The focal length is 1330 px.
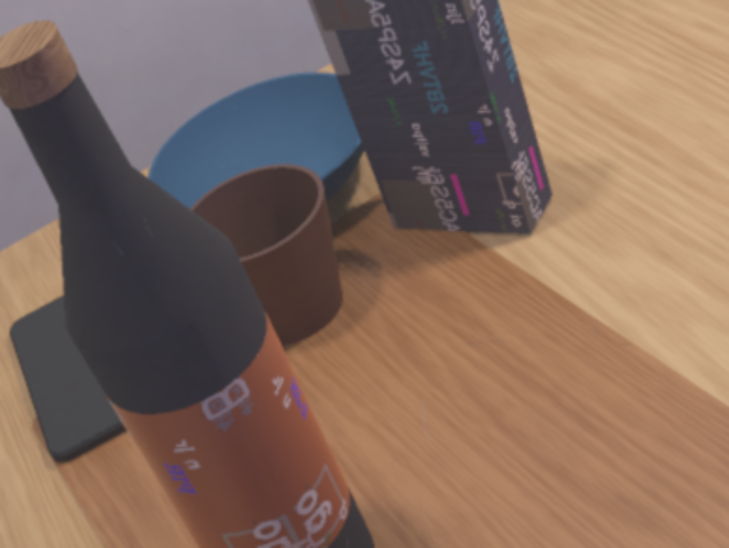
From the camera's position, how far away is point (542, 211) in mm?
800

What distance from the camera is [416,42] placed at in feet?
2.389

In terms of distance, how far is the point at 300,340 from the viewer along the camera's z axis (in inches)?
30.73

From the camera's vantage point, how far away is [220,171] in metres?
0.935

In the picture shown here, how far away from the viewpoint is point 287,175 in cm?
78.9

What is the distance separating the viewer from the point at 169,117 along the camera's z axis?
1138 mm

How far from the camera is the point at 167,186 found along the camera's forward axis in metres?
0.903
